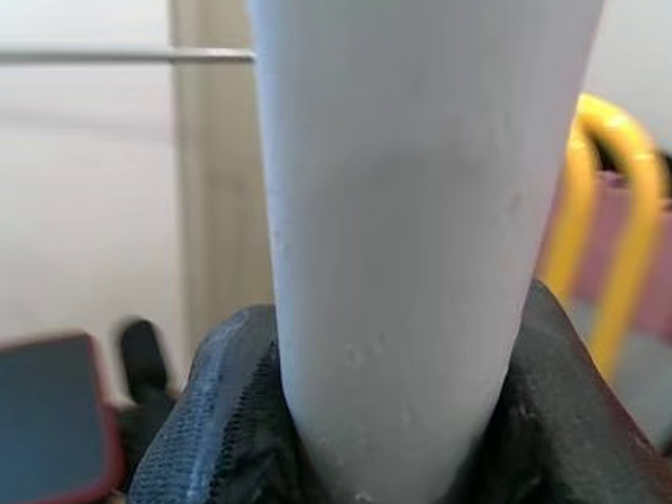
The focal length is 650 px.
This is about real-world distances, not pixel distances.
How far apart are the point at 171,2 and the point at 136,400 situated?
0.58 metres

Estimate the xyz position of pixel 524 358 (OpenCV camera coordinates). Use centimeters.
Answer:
(2.0, 1.2, 7.2)

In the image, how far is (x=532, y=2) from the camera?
54 mm

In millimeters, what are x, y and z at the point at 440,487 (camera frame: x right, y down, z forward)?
(11, 25, 68)

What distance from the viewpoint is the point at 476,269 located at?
0.06 metres

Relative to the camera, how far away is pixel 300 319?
60 millimetres

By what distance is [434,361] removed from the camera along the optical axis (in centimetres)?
5.8

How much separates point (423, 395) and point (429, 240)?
1.4 centimetres

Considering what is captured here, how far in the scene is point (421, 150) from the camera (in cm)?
5.7

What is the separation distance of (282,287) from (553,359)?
0.03 meters

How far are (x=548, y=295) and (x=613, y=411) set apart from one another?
0.02 meters

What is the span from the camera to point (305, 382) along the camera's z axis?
0.06 meters

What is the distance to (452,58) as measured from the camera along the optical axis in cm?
5.4

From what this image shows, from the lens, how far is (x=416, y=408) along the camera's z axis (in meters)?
0.06

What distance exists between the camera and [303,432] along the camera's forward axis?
0.07 metres

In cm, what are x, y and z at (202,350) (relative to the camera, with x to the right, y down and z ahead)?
(-1.6, 1.2, 7.7)
